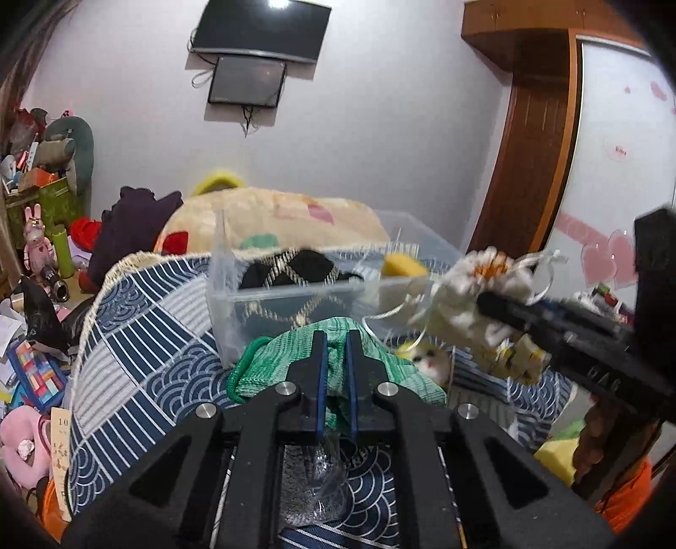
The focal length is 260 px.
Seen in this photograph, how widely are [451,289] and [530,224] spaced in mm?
2086

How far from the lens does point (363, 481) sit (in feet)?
0.419

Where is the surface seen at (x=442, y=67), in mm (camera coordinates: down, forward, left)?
(-1528, 1359, -768)

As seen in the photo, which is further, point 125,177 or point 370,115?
point 370,115

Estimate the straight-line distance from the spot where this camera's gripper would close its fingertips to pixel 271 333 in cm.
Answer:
6.8

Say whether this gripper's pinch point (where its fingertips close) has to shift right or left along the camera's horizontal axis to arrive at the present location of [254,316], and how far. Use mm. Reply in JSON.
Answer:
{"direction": "left", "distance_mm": 55}

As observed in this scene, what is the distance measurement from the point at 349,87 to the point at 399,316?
159.3 cm

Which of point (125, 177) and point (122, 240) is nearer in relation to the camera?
point (122, 240)

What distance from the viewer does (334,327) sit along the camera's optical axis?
145 millimetres

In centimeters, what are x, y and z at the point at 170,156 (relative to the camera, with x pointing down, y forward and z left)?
(-66.7, 114.7, 95.8)

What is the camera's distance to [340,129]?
1434mm

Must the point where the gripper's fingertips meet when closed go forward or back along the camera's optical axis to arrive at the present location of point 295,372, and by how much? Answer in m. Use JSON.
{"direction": "back", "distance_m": 0.035}

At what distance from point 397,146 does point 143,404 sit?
1.860 m

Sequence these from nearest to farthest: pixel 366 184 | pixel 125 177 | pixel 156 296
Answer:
1. pixel 156 296
2. pixel 125 177
3. pixel 366 184

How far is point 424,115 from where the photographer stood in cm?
154.4

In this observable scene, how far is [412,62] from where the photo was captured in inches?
50.96

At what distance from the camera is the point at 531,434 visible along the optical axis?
15.2 centimetres

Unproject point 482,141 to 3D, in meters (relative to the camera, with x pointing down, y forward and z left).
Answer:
(-1.160, 1.815, -1.262)

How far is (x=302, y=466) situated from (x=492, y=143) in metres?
2.596

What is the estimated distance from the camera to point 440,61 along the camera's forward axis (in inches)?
52.24

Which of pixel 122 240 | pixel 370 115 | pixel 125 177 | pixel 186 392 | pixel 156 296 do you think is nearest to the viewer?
pixel 186 392

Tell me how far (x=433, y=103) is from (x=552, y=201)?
1110 millimetres

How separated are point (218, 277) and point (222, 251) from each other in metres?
0.058

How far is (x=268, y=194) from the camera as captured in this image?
796 millimetres

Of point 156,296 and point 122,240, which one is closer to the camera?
point 156,296

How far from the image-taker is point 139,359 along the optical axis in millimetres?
167

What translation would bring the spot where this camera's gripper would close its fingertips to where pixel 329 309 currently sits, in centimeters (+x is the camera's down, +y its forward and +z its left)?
(-0.9, 5.3, 0.6)
